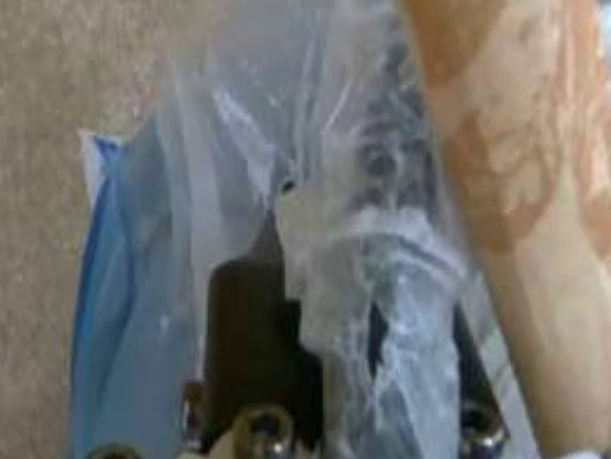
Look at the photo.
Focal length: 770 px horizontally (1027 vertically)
<question>The spot at pixel column 24, row 0 is how far from the spot at pixel column 260, row 361?
A. 1348 millimeters
B. 726 millimeters
C. 391 millimeters
D. 210 millimeters</question>
<answer>C. 391 millimeters</answer>
<question>how far behind the spot at pixel column 260, row 361, depth-wise, is the spot at pixel column 58, row 191?
A. 314 millimeters
B. 196 millimeters
C. 502 millimeters</question>
<answer>A. 314 millimeters</answer>
<question>Where along the depth axis is the spot at pixel column 0, row 257, counting from the camera?
A. 398 millimeters
B. 38 millimeters
C. 83 millimeters
D. 181 millimeters</question>
<answer>A. 398 millimeters</answer>
<question>Which one is more distant from the lens: the spot at pixel column 55, row 411 or the spot at pixel column 238, row 295?
A. the spot at pixel column 55, row 411
B. the spot at pixel column 238, row 295</question>
<answer>A. the spot at pixel column 55, row 411</answer>
<question>So how far away from us is the spot at pixel column 24, row 0 in this picture?
A. 2055 millimeters
B. 958 millimeters
C. 446 millimeters
D. 4411 millimeters</question>
<answer>C. 446 millimeters</answer>
<question>Please compute the straight-line distance between the spot at pixel column 238, row 295 and the spot at pixel column 58, row 191.
A. 160 millimeters
B. 334 millimeters
C. 76 millimeters</question>
<answer>B. 334 millimeters</answer>
<question>What's the 3D distance the spot at pixel column 55, row 411 to the spot at pixel column 0, row 257?
A. 123 millimeters
B. 39 millimeters
C. 69 millimeters</question>
<answer>C. 69 millimeters</answer>
